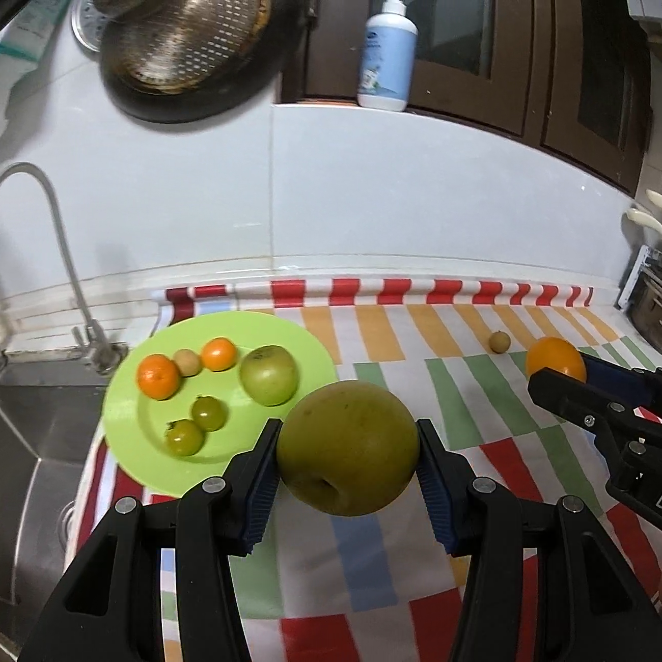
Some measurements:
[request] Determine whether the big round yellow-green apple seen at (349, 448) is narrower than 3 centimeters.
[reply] Nope
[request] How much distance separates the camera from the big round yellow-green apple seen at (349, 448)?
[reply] 3.5 inches or so.
